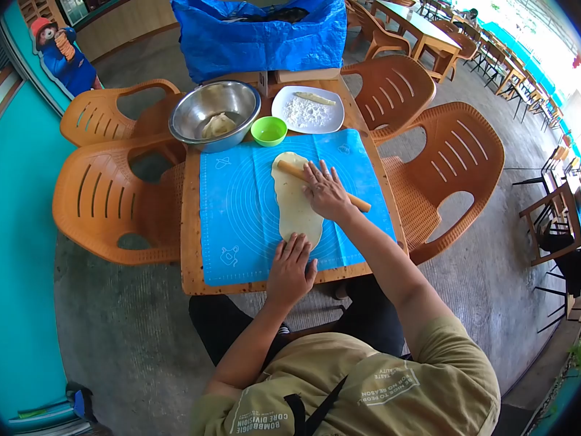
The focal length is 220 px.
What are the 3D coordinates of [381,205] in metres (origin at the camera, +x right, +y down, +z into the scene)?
(0.247, -0.034, 0.574)

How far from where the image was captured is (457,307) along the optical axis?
1049 millimetres

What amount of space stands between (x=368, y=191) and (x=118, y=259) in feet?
2.76

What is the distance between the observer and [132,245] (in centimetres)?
111.4

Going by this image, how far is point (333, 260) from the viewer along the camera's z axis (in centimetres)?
52.6

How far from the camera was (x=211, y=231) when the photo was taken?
0.54 metres

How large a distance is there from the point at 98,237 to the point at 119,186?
0.889 feet

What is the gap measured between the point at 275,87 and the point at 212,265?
66.2 centimetres

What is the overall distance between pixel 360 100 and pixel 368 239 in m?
0.97

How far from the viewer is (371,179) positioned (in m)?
0.60

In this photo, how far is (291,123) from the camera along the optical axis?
653 mm

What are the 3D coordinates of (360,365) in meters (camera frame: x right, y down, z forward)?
(0.103, 0.209, 0.256)

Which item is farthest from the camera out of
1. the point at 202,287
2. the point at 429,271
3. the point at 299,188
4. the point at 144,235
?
the point at 429,271

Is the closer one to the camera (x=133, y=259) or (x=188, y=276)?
(x=188, y=276)

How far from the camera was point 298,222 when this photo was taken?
0.55 meters

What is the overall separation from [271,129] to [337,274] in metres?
0.44

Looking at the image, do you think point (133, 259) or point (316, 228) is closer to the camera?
point (316, 228)

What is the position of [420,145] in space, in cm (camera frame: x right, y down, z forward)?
(99.0, -54.8, 142.4)

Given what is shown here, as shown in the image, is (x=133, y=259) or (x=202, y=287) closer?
(x=202, y=287)

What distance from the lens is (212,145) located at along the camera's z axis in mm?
610

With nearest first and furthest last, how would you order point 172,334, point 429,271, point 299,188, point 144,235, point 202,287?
point 202,287, point 299,188, point 144,235, point 172,334, point 429,271

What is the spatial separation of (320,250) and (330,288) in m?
0.58

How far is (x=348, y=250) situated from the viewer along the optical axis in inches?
21.10
